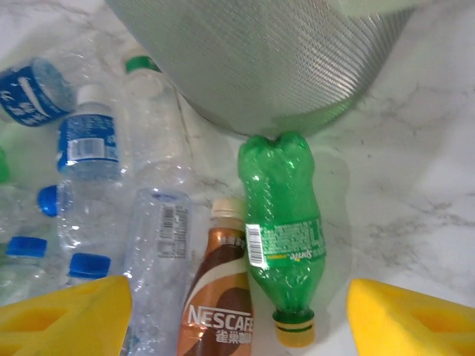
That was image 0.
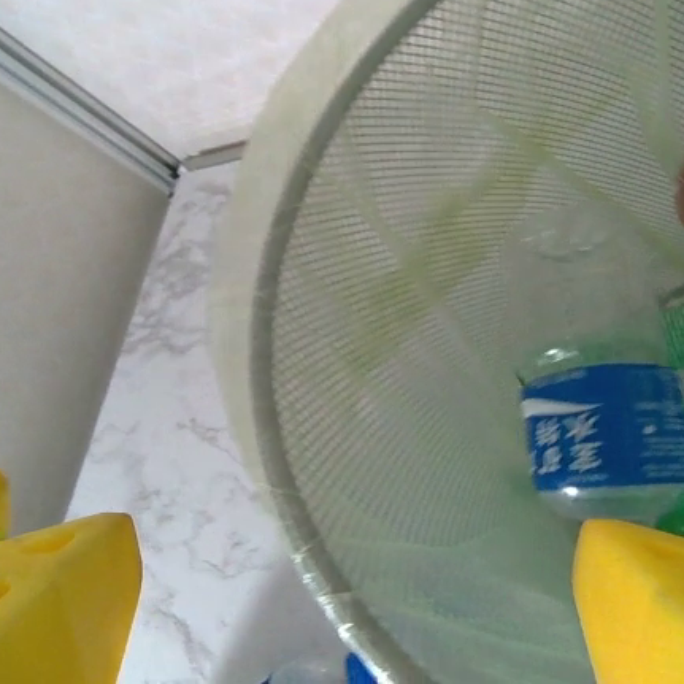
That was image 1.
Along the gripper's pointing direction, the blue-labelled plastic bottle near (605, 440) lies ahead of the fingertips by 13 centimetres.
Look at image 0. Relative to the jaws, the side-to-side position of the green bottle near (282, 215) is 3 centimetres right.
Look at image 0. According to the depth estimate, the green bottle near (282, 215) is 21 centimetres from the camera.
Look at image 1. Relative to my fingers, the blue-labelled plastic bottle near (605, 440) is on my right.
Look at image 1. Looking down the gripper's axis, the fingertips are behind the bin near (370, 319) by 16 centimetres.
